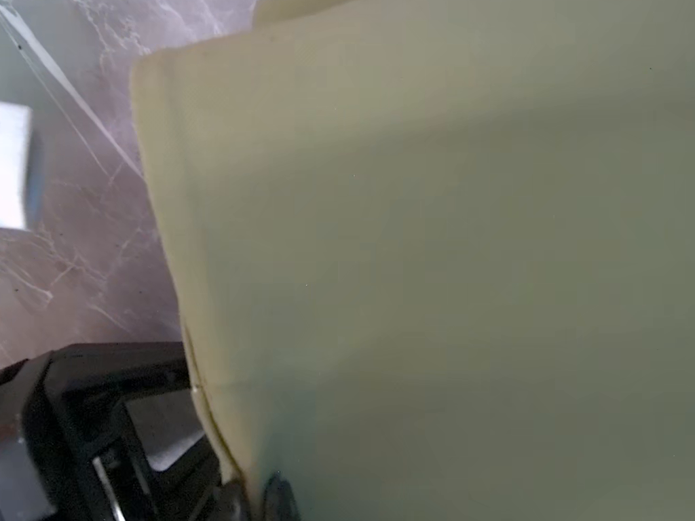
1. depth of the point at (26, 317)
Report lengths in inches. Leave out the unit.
7.2
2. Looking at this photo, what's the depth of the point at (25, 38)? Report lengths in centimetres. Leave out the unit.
18.0
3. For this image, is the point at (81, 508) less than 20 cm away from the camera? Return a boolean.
True
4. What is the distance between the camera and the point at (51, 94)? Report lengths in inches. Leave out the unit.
7.0
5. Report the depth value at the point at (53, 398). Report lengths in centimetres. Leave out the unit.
10.2
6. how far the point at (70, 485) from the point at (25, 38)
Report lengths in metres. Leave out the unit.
0.184
